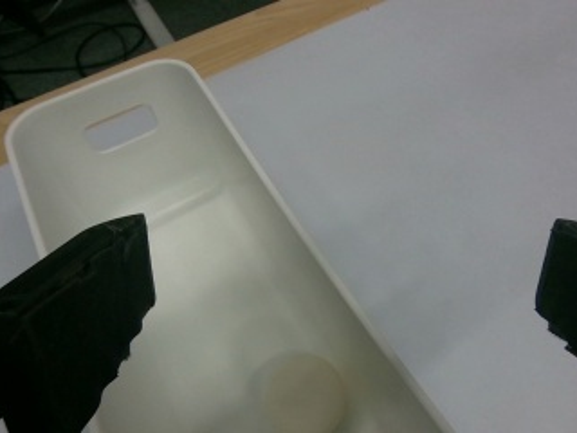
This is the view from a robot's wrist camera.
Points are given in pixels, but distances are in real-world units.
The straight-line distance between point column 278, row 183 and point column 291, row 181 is 1 centimetre.
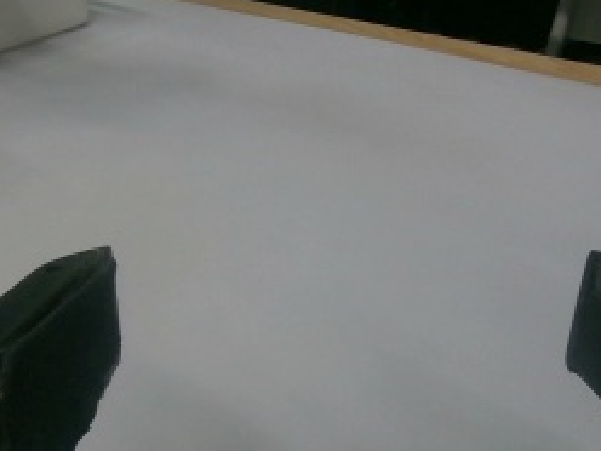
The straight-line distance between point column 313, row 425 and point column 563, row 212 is 17 centimetres.
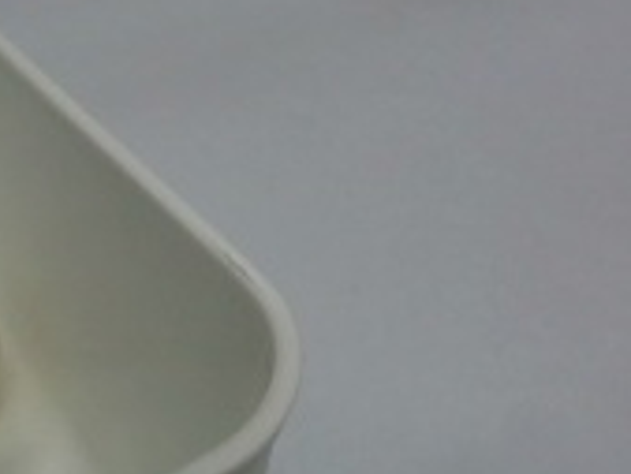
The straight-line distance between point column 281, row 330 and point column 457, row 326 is 15 centimetres.
